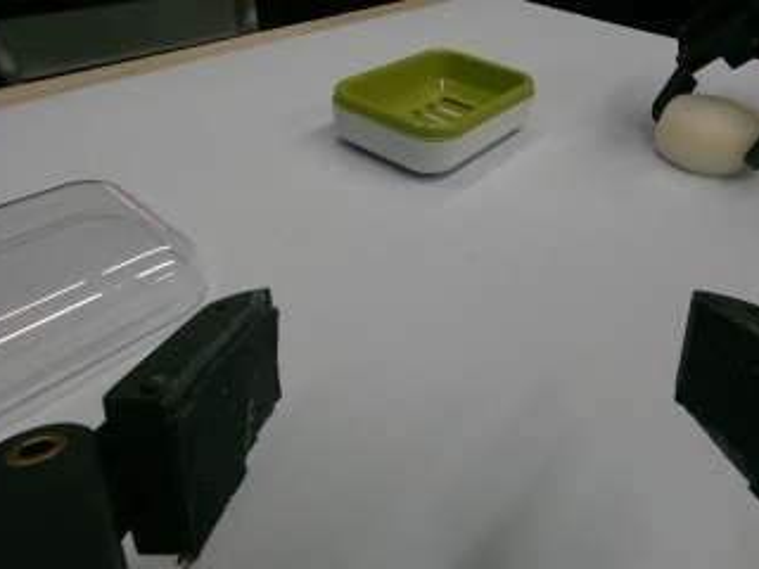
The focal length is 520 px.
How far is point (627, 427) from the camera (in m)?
0.21
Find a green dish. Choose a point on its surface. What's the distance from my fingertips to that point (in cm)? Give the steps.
Where the fingertips would meet: pixel (478, 318), depth ≈ 11.4 cm
Green dish: pixel (432, 107), depth ≈ 38.8 cm
Forward = object depth − fingertip depth = 38.8 − 11.4 = 27.4 cm
Right of the fingertips ≈ -1.1 cm
Down from the fingertips ≈ -14.1 cm
Straight-line distance = √(forward² + right² + down²) = √(27.4² + (-1.1)² + (-14.1)²) = 30.8 cm
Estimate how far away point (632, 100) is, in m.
0.45
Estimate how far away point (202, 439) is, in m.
0.07
